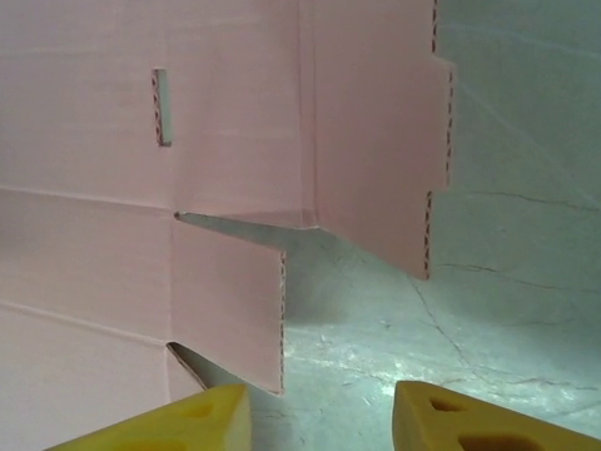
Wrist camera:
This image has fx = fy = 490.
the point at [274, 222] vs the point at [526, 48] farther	point at [274, 222]
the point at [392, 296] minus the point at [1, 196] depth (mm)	-51
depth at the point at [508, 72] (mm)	95
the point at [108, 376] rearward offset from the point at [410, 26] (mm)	69
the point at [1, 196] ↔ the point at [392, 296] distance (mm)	136
